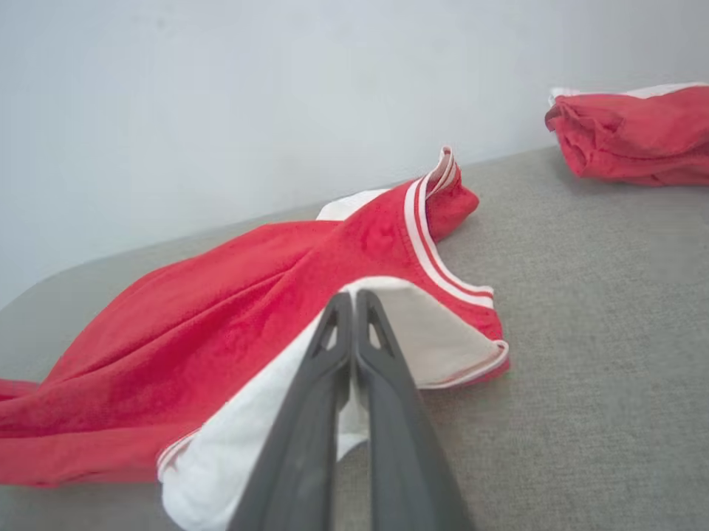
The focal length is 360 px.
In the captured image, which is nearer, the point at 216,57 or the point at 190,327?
the point at 190,327

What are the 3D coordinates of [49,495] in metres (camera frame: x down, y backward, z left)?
(0.154, -0.225, 0.205)

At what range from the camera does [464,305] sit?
21.7cm

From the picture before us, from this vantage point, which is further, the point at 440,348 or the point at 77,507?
the point at 77,507

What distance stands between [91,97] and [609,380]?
0.755m

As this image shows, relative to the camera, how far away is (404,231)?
254mm

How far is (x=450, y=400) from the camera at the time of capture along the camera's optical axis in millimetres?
187

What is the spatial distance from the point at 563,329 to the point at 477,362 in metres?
0.071

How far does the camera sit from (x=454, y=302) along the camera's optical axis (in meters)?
0.220

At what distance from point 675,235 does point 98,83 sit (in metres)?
0.743

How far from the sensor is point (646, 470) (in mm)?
136

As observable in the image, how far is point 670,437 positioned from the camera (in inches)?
5.57

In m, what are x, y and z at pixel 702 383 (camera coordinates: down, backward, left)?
(0.055, -0.153, -0.164)

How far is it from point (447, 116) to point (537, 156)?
191 millimetres

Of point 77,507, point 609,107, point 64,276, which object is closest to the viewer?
point 77,507

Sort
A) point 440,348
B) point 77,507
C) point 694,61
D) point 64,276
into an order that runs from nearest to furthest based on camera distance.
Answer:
point 440,348 → point 77,507 → point 694,61 → point 64,276

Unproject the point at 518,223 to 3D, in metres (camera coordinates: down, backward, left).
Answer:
(-0.034, -0.283, -0.131)

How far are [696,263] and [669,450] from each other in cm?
12.7

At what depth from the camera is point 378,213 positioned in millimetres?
261

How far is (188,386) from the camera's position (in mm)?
237

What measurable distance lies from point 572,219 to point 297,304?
215 millimetres

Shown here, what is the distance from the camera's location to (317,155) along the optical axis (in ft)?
1.933

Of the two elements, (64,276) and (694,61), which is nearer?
(694,61)
